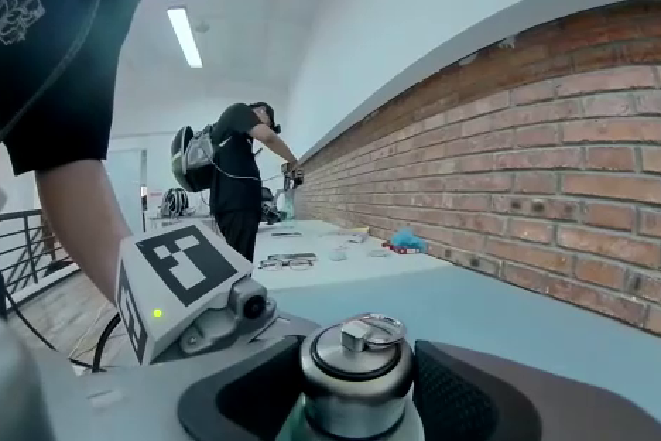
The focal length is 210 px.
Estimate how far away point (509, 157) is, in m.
0.467
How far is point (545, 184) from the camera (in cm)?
39.1
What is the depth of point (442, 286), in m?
0.494
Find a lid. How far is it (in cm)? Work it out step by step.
Position in the image: (362, 348)
Opposite edges: (312, 347), (399, 347)
Size in pixels = 399 − 312 = 87 px
True size ≈ 3.6 cm
Depth = focal length × true size ÷ size in pixels = 210 × 3.6 ÷ 87 = 8.7 cm
